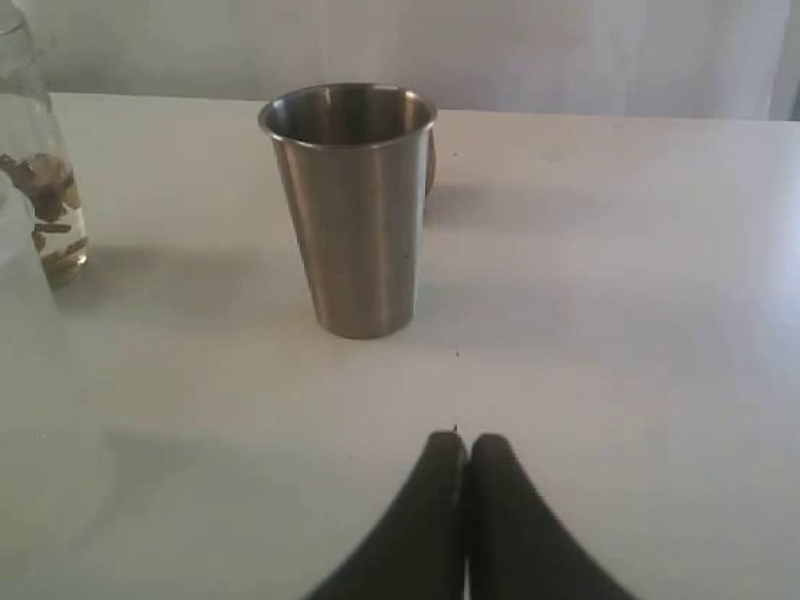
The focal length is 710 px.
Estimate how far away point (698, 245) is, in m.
0.496
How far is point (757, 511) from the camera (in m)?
0.307
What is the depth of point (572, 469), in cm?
32.6
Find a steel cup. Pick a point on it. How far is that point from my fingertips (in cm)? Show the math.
Where the fingertips would meet: pixel (468, 514), depth ~ 12.0 cm
Steel cup: pixel (349, 202), depth ~ 34.1 cm
Ahead = object depth - fingertip depth = 34.1 - 12.0 = 22.1 cm
Right of the fingertips ~ -5.4 cm
Down from the fingertips ~ -8.7 cm
Total distance = sqrt(ahead**2 + right**2 + down**2) = sqrt(22.1**2 + (-5.4)**2 + (-8.7)**2) = 24.4 cm
